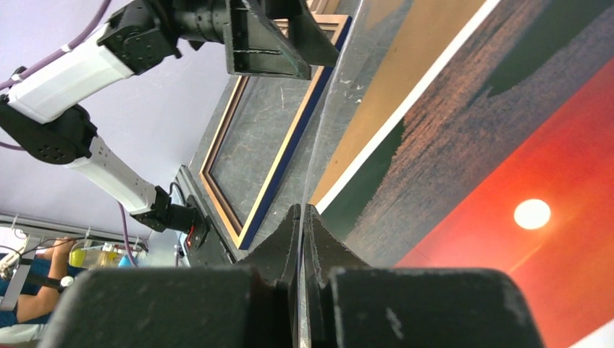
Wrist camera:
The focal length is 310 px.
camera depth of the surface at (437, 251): 307 millimetres
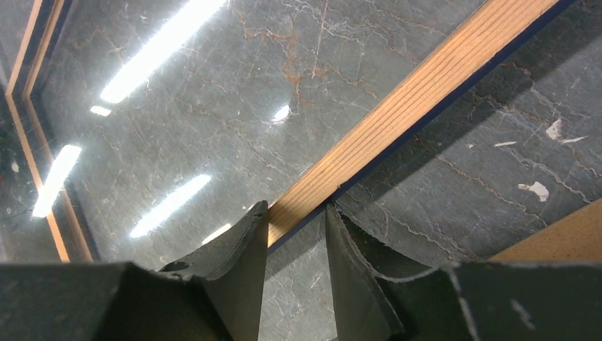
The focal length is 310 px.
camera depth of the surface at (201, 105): 222 millimetres
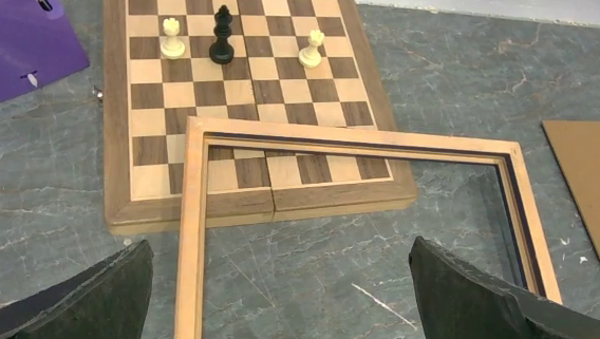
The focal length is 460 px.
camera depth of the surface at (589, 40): 666 millimetres
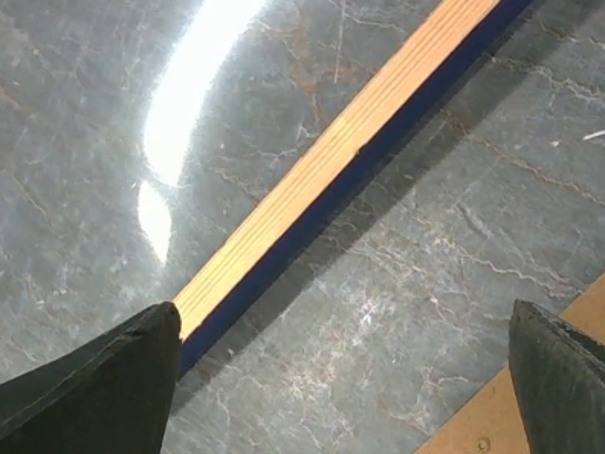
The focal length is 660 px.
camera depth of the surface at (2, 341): 336 millimetres
